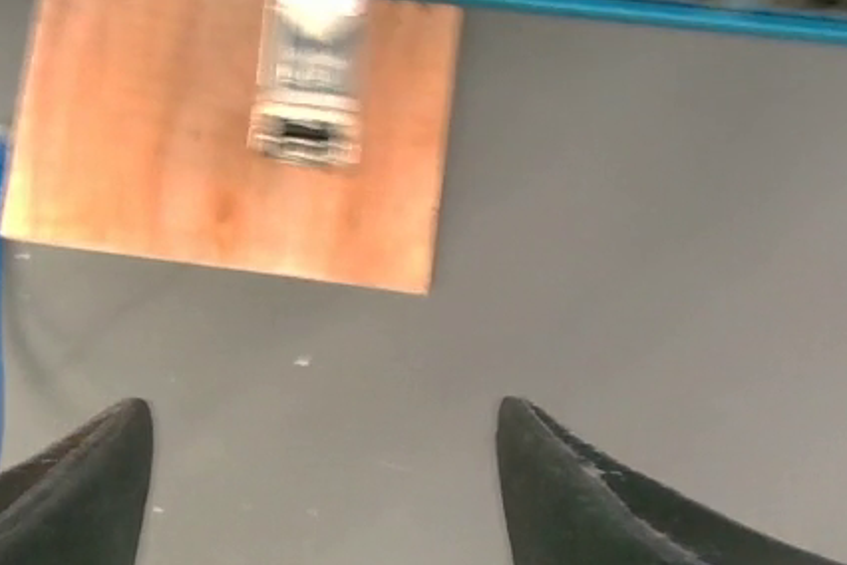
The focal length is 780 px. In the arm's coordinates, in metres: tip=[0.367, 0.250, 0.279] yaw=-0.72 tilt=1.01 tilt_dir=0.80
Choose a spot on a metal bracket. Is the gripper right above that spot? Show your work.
Metal bracket: at (307, 104)
Spot straight below the gripper: (288, 415)
Error right in the image ≈ -0.006 m, ignoring height (the point only appears right of the landing spot because of the viewpoint)
Error up in the image ≈ 0.049 m
Image right, in the arm's axes = (cos(yaw), sin(yaw)) = (cos(-0.72), sin(-0.72)) = (0.752, -0.659)
Image up, in the arm's axes = (-sin(yaw), cos(yaw)) = (0.659, 0.752)
Move = error right × image right + error up × image up = -0.006 × (0.752, -0.659) + 0.049 × (0.659, 0.752) = (0.028, 0.041) m
Target = tip + move = (0.367, 0.250) + (0.028, 0.041) = (0.395, 0.291) m
Length of the move = √(0.028² + 0.041²) = 0.050 m
Lined up (within 0.02 m)? 0.050 ≥ 0.02, so no
